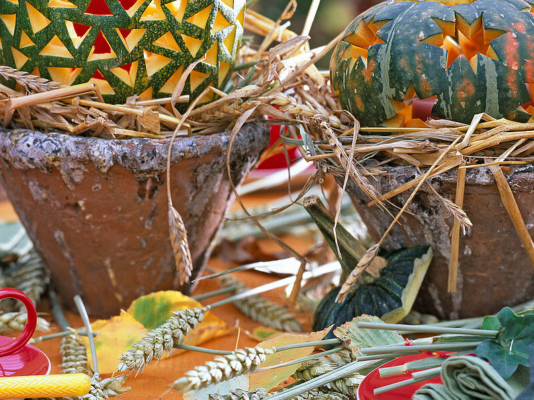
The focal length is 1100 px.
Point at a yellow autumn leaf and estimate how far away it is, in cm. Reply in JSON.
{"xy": [146, 321], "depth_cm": 73.4}
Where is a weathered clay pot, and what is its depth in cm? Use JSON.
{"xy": [115, 203], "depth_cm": 73.9}
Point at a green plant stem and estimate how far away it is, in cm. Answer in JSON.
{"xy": [428, 329], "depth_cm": 63.3}
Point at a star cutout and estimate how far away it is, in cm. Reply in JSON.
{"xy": [471, 42], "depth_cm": 71.0}
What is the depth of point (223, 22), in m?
0.764
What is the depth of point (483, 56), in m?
0.686
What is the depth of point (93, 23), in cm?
72.4
